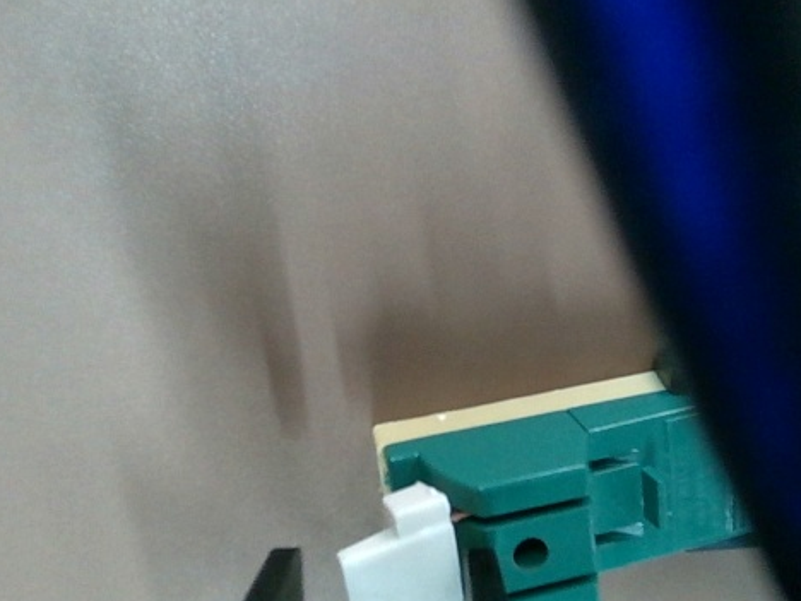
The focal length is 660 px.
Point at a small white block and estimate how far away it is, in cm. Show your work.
Position in the image: (403, 586)
Edge pixels: (344, 577), (457, 560)
Span in pixels = √((457 − 344)² + (577 − 560)²) = 114 px
Physical span ≈ 2.6 cm
Distance = focal length × physical span / span in pixels = 660 × 2.6 / 114 = 15.1 cm
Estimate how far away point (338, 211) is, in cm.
17.5
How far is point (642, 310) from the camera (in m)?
0.195
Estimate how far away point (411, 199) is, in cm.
17.7
